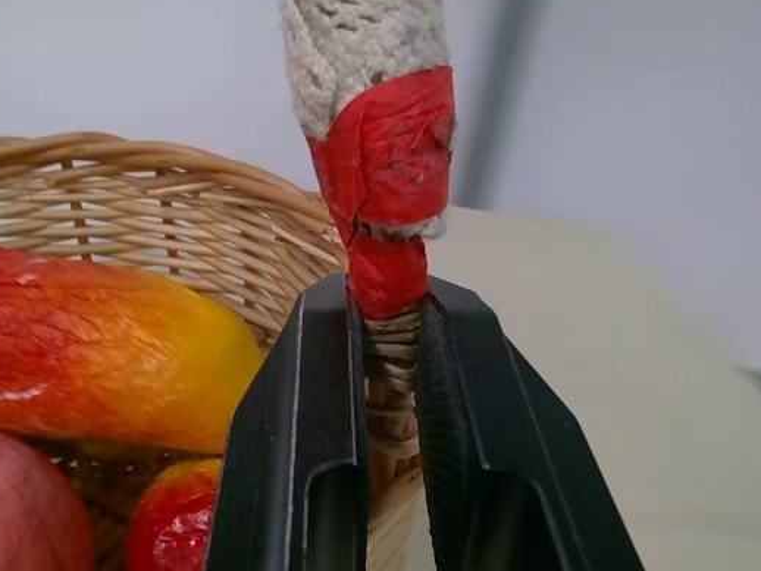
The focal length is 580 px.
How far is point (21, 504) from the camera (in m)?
0.144
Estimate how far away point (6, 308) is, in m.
0.149
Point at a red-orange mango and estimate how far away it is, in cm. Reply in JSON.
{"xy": [49, 345], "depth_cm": 14.5}
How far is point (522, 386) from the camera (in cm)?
6.7
